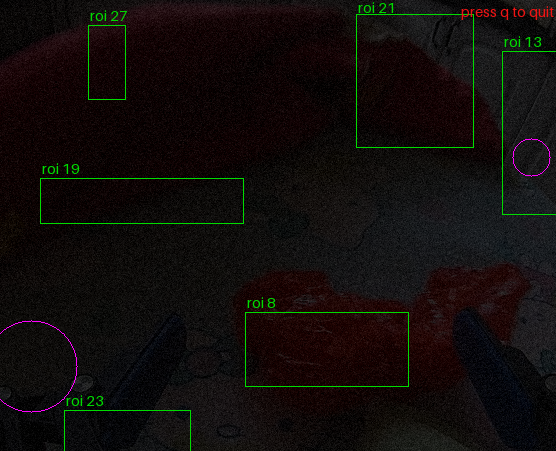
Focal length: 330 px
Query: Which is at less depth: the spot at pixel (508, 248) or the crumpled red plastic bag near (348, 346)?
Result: crumpled red plastic bag near (348, 346)
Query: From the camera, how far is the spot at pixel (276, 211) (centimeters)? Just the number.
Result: 22.9
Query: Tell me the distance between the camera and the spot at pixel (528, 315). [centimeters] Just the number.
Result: 18.2
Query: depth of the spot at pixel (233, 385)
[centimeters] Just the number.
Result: 14.6
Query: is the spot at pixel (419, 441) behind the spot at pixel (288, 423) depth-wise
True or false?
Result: false
